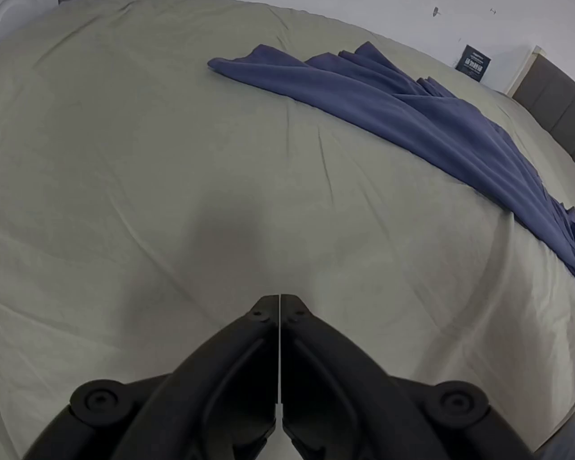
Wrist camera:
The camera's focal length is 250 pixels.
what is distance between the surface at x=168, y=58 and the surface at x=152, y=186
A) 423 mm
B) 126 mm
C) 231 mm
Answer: C
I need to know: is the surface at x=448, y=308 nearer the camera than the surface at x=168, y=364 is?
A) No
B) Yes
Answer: A
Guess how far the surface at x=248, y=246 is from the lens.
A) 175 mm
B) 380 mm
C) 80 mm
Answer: A
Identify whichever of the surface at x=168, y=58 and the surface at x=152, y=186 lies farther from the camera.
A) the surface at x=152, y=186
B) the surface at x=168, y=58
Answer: B
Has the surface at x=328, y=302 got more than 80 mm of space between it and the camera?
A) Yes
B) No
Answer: A
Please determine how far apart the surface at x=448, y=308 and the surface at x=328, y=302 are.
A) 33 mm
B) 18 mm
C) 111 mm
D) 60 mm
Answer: C
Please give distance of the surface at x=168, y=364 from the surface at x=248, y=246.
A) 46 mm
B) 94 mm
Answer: B
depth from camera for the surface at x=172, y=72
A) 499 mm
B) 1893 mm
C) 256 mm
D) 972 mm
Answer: C
